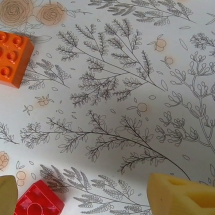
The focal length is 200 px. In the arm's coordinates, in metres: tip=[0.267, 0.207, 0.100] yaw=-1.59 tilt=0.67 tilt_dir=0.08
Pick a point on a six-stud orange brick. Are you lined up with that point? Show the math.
Six-stud orange brick: at (7, 58)
Going straight down, the gripper lands at: (89, 169)
Gap right in the image ≈ -0.072 m
Gap up in the image ≈ 0.102 m
Image right, in the arm's axes = (cos(yaw), sin(yaw)) = (cos(-1.59), sin(-1.59)) = (-0.019, -1.000)
Image up, in the arm's axes = (-sin(yaw), cos(yaw)) = (1.000, -0.019)
Move = gap right × image right + gap up × image up = -0.072 × (-0.019, -1.000) + 0.102 × (1.000, -0.019) = (0.103, 0.070) m
New position = tip + move = (0.267, 0.207) + (0.103, 0.070) = (0.370, 0.277) m
Distance to move = √(0.103² + 0.070²) = 0.125 m
Lined up (within 0.02 m)? 0.125 ≥ 0.02, so no
